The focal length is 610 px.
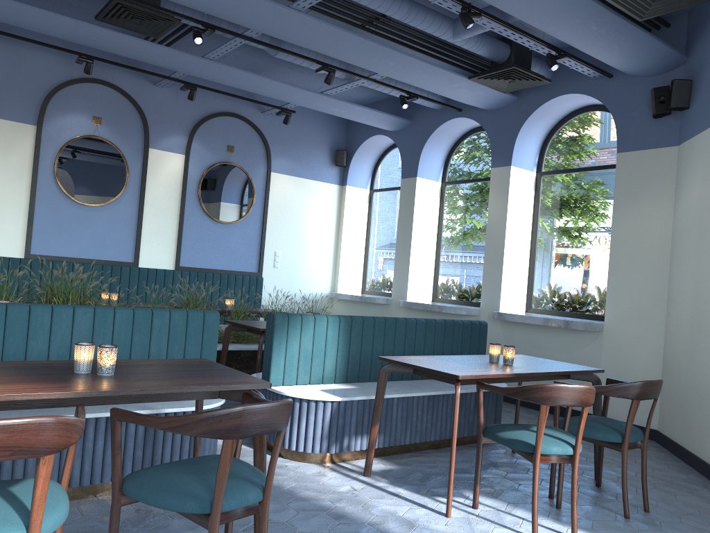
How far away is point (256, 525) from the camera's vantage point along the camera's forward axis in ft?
8.54

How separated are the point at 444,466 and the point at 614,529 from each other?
47.4 inches

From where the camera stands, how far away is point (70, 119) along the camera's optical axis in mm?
7302

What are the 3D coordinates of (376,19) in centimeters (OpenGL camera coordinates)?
(21, 244, -609)

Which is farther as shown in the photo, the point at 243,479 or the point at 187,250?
the point at 187,250

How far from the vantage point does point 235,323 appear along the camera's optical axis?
18.0 feet

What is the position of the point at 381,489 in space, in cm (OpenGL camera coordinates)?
(16, -132, -364)

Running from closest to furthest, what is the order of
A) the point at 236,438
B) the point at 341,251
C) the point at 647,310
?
the point at 236,438, the point at 647,310, the point at 341,251

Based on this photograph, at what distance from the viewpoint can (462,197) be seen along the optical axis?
835 centimetres

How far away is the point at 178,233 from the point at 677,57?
6.01 meters

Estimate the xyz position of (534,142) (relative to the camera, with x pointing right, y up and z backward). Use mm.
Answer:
(2114, 1460, -7253)

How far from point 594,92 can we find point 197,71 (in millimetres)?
4263

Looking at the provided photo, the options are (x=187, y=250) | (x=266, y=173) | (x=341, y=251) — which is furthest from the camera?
(x=341, y=251)

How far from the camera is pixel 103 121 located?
753cm

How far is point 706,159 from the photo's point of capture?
4.95 m

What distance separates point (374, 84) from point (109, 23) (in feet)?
9.74

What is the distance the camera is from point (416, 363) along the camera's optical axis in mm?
3698

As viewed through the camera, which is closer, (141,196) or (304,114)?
(141,196)

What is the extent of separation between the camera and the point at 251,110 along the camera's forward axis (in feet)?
28.6

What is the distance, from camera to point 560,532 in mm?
3210

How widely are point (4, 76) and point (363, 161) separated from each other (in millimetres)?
4974

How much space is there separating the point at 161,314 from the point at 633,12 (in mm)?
4015

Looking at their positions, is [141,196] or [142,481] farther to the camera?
[141,196]
